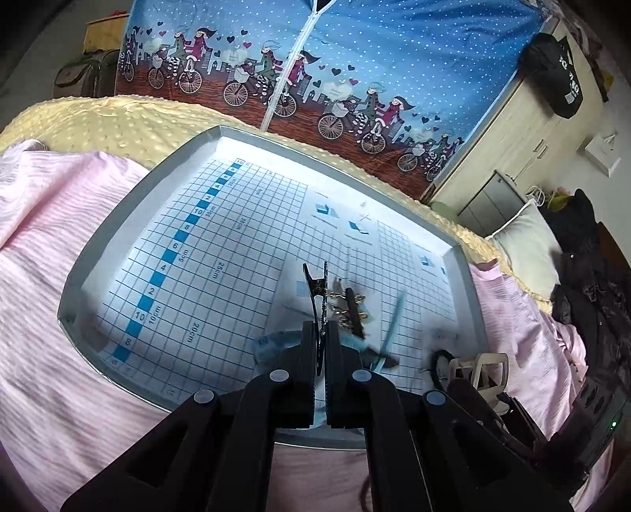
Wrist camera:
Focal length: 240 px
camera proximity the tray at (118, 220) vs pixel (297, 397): pixel (297, 397)
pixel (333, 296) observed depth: 7.6 inches
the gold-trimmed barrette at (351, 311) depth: 7.1 inches
